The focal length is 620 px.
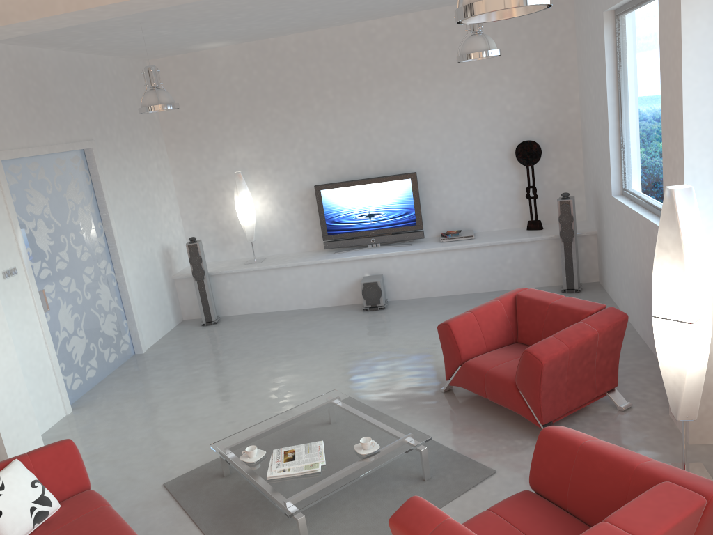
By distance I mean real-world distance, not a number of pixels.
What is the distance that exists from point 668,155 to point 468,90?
13.8ft

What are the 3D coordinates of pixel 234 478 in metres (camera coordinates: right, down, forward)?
(-0.88, 1.52, 4.45)

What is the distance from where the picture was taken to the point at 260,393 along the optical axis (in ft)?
19.1

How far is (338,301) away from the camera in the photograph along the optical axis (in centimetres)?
816

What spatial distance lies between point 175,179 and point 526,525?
7091 millimetres

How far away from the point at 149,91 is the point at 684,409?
5.06 metres

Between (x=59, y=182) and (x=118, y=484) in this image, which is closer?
(x=118, y=484)

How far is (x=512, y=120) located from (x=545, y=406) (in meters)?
4.54

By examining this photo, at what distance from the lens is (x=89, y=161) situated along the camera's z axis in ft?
22.7

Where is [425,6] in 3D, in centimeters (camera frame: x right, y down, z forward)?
(81, -309, 731)

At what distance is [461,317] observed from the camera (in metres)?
5.04

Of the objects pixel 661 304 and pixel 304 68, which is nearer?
pixel 661 304

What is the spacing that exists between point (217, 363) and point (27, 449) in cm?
205

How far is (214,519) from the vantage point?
13.2ft

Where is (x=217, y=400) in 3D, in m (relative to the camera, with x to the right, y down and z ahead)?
(-1.31, 1.25, 5.84)

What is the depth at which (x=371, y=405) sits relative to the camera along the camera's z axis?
5263 millimetres

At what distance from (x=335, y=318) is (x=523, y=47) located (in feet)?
13.2

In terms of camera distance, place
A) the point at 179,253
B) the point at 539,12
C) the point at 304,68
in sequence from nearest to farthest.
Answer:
1. the point at 539,12
2. the point at 304,68
3. the point at 179,253

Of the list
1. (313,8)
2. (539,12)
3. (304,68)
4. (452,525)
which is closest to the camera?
(452,525)

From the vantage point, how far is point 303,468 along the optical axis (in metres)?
3.88

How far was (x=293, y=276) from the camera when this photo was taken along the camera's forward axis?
321 inches

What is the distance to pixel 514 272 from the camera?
7683mm

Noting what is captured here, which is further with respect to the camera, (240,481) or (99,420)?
(99,420)
